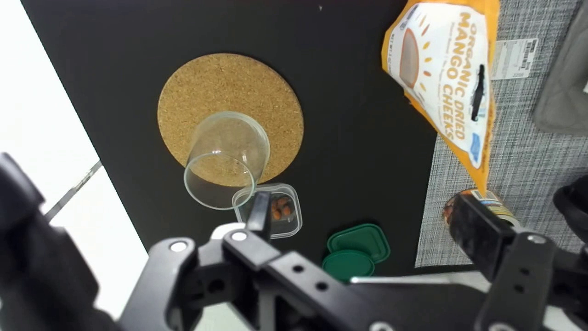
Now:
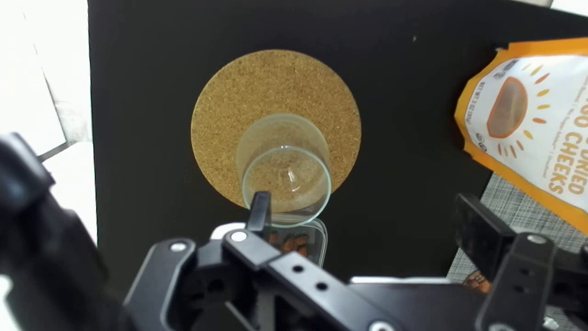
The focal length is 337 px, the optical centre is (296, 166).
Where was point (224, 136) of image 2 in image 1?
[189, 136]
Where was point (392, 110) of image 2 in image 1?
[322, 77]
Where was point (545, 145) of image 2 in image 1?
[433, 96]
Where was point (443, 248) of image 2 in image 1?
[413, 183]
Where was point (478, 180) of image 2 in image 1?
hidden
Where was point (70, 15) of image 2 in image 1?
hidden
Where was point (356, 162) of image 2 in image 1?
[305, 129]
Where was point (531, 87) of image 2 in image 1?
[419, 39]
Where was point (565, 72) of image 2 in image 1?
[437, 24]
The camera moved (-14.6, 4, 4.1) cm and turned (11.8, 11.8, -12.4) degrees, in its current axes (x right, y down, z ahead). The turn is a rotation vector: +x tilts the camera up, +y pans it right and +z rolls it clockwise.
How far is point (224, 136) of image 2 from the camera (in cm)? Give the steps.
In image 1: (189, 136)
Lens distortion: small
Corrected for the turn = (189, 136) rotated by (-11.8, -11.8, 12.4) degrees = (109, 173)
Parallax in x = 109 − 224 = -115 px
Pixels from centre = 109 − 296 = -187 px
Depth = (focal length × move right − pixels from centre × move ahead) / parallax = (337 × (-14.6) − (-187) × 4.1) / (-115) = (-4920.2 − (-766.7)) / (-115) = -4153.5 / (-115) = 36.1 cm
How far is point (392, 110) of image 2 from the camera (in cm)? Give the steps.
In image 1: (322, 77)
Lens distortion: small
Corrected for the turn = (322, 77) rotated by (-11.8, -11.8, 12.4) degrees = (264, 148)
Parallax in x = 264 − 392 = -128 px
Pixels from centre = 264 − 296 = -32 px
Depth = (focal length × move right − pixels from centre × move ahead) / parallax = (337 × (-14.6) − (-32) × 4.1) / (-128) = (-4920.2 − (-131.2)) / (-128) = -4789 / (-128) = 37.4 cm
